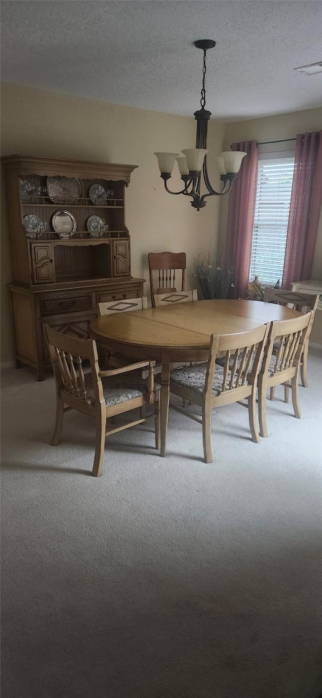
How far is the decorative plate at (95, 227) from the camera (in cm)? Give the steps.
Endpoints: (95, 215), (95, 237)
True span ≈ 22.7 cm
Apparent span = 237 - 215 = 22 px
Focal length ≈ 460 px
Distance = focal length × true span / apparent span = 460 × 22.7 / 22 = 474.6 cm
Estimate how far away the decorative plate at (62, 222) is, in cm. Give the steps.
Endpoints: (63, 210), (63, 238)
True span ≈ 27.3 cm
Apparent span = 238 - 210 = 28 px
Distance = focal length × true span / apparent span = 460 × 27.3 / 28 = 448.5 cm
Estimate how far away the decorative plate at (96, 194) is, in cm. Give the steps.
Endpoints: (97, 183), (98, 205)
True span ≈ 22.3 cm
Apparent span = √((98 - 97)² + (205 - 183)²) = 22 px
Distance = focal length × true span / apparent span = 460 × 22.3 / 22 = 466.3 cm
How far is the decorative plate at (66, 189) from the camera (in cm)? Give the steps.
Endpoints: (46, 189), (82, 189)
True span ≈ 34.3 cm
Apparent span = 82 - 46 = 36 px
Distance = focal length × true span / apparent span = 460 × 34.3 / 36 = 438.3 cm
